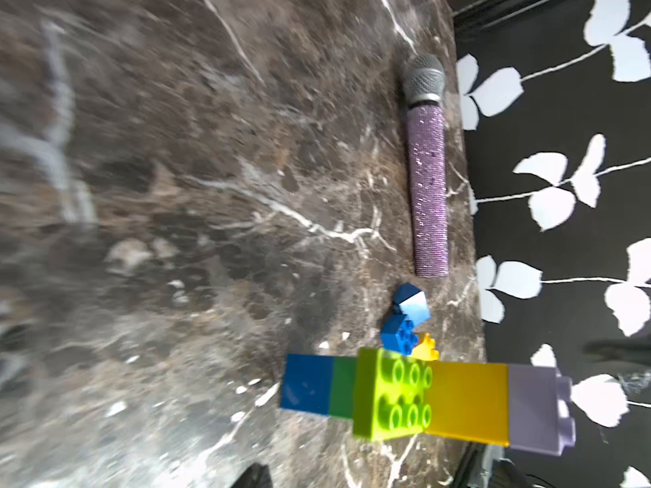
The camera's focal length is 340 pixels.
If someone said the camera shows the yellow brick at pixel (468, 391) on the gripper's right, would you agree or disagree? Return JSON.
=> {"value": "agree"}
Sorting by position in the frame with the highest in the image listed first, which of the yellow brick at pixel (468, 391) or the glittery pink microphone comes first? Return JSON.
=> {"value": "the glittery pink microphone"}
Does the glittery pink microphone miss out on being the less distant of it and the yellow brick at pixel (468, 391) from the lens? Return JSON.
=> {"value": "yes"}
